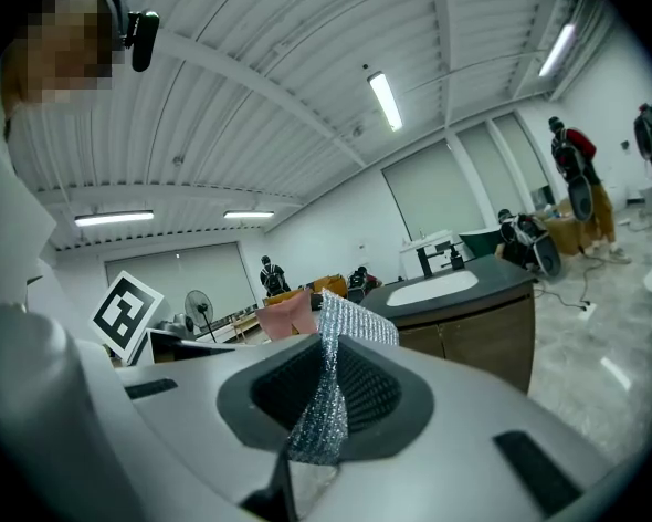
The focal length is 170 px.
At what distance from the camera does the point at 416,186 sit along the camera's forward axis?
2981 mm

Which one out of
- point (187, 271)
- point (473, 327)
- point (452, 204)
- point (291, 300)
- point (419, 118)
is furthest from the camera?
point (187, 271)

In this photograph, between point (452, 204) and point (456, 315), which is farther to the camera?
point (452, 204)

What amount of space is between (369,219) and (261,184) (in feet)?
7.66

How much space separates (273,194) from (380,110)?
2.57m

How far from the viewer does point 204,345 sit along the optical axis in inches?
4.57

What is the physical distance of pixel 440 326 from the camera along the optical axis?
0.54 meters

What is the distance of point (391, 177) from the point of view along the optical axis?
319.8 cm

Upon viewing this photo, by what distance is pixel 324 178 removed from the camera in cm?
351.5

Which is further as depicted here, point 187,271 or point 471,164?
point 187,271

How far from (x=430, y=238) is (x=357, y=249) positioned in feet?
4.78

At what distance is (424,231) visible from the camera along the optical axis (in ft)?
10.02

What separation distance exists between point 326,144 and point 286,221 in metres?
2.77

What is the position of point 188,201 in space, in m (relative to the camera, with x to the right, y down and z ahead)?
(-2.395, -1.010, 2.340)

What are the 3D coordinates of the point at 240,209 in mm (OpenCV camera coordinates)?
(-1966, -1169, 3503)

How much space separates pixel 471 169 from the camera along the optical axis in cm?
225.0

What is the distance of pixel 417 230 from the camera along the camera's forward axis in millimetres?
3132

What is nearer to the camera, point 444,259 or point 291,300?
point 291,300

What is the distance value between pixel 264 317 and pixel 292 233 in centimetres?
346.8

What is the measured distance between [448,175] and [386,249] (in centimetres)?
197.9

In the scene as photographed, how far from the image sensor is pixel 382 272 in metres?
3.56

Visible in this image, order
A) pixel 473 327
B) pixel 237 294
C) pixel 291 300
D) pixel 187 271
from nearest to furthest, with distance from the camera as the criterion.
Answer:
1. pixel 473 327
2. pixel 291 300
3. pixel 187 271
4. pixel 237 294

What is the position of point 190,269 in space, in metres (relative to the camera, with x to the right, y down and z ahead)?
(-3.279, 0.220, 3.429)
